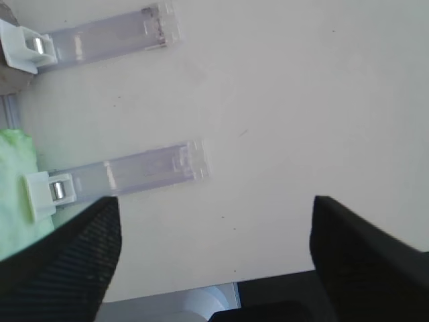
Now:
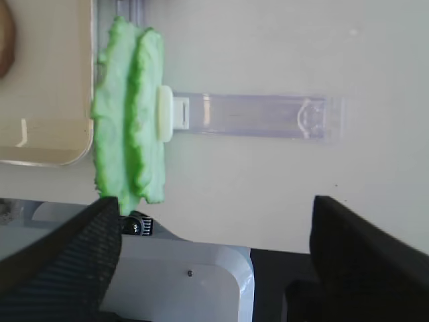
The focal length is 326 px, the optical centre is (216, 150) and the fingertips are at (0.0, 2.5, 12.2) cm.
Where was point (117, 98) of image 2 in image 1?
out of view
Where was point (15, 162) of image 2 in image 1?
out of view
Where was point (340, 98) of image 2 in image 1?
[200, 140]
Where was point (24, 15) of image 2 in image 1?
out of view
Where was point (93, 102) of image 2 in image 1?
out of view
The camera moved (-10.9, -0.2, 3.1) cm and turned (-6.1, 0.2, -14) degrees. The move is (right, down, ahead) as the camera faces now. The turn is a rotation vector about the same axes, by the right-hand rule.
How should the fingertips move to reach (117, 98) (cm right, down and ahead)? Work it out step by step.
Same point in image 1: out of view, so can't triangulate
Depth by eye ≈ 16.5 cm
Right of the camera = (x - centre x) × depth / focal length = (117 - 216) × 16.5 / 326 = -5.0 cm
Down from the camera = (y - centre y) × depth / focal length = (98 - 150) × 16.5 / 326 = -2.6 cm
Offset = (right, down, depth) - fingertips = (-5.0, -2.6, 16.5) - (0.0, 2.5, 12.2) = (-5.0, -5.1, 4.3) cm
Is that point where the fingertips would close? no
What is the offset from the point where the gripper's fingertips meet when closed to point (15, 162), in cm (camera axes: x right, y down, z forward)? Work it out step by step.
Same point in image 1: out of view, so can't triangulate
Depth by eye ≈ 26.5 cm
Right of the camera ≈ -16.1 cm
Down from the camera ≈ 1.0 cm
Offset = (right, down, depth) - fingertips = (-16.1, 1.0, 26.5) - (0.0, 2.5, 12.2) = (-16.1, -1.5, 14.3) cm
Is that point where the fingertips would close? no
